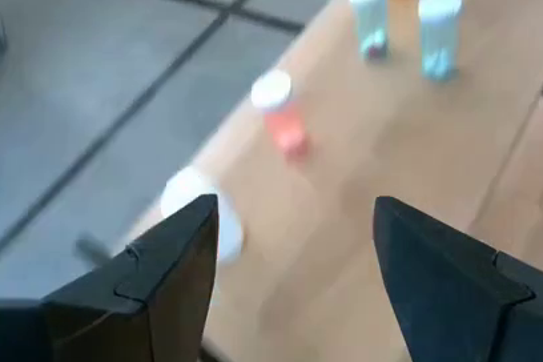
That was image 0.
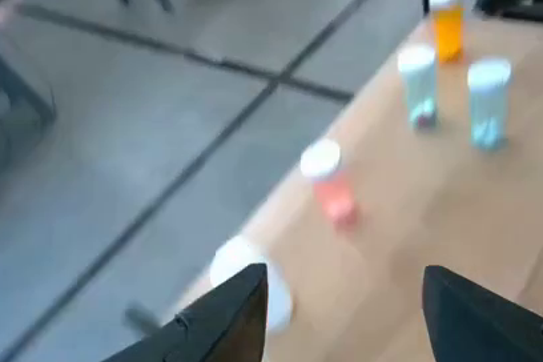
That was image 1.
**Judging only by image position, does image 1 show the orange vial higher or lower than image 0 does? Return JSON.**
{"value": "lower"}

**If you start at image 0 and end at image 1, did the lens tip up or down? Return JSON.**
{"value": "up"}

